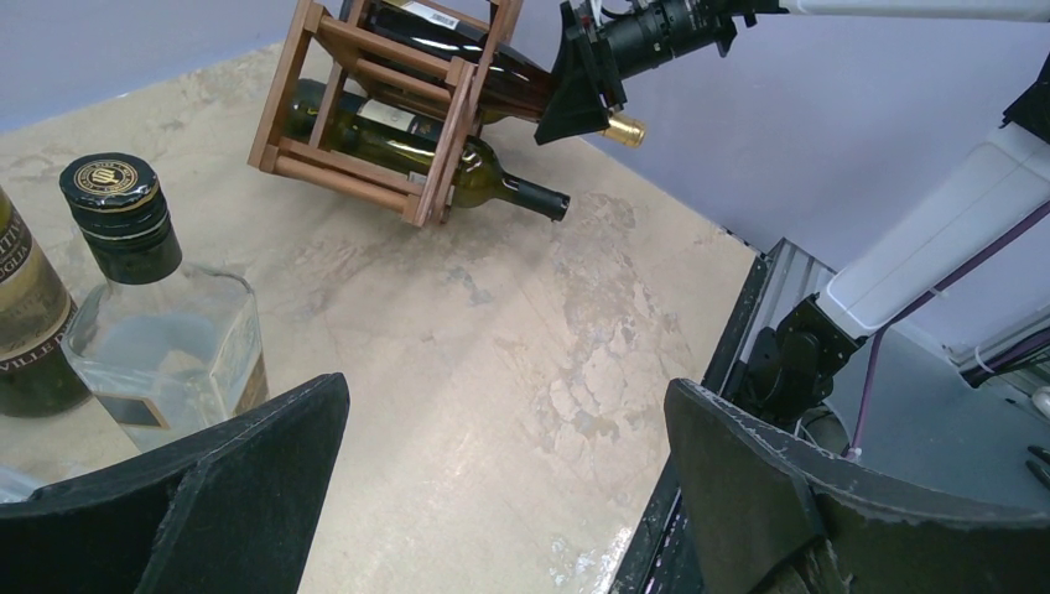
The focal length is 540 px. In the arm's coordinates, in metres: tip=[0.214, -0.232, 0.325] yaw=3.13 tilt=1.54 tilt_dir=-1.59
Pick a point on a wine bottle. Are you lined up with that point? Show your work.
Wine bottle: pixel (377, 133)
Going straight down, the gripper lands: below the image
Gap right in the image ≈ -0.087 m
Gap up in the image ≈ 0.330 m
Image right, in the arm's axes = (cos(yaw), sin(yaw)) = (cos(3.13), sin(3.13)) = (-1.000, 0.012)
Image up, in the arm's axes = (-sin(yaw), cos(yaw)) = (-0.012, -1.000)
Move = gap right × image right + gap up × image up = -0.087 × (-1.000, 0.012) + 0.330 × (-0.012, -1.000) = (0.083, -0.331) m
Target = tip + move = (0.214, -0.232) + (0.083, -0.331) = (0.297, -0.563) m
Length of the move = √(0.083² + (-0.331)²) = 0.341 m
Lined up (within 0.02 m)? 0.341 ≥ 0.02, so no
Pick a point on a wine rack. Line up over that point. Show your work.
Wine rack: pixel (286, 157)
Going straight down, the gripper lands: below the image
Gap right in the image ≈ -0.138 m
Gap up in the image ≈ 0.251 m
Image right, in the arm's axes = (cos(yaw), sin(yaw)) = (cos(3.13), sin(3.13)) = (-1.000, 0.012)
Image up, in the arm's axes = (-sin(yaw), cos(yaw)) = (-0.012, -1.000)
Move = gap right × image right + gap up × image up = -0.138 × (-1.000, 0.012) + 0.251 × (-0.012, -1.000) = (0.135, -0.253) m
Target = tip + move = (0.214, -0.232) + (0.135, -0.253) = (0.349, -0.485) m
Length of the move = √(0.135² + (-0.253)²) = 0.287 m
Lined up before moving (within 0.02 m)? 0.287 ≥ 0.02, so no
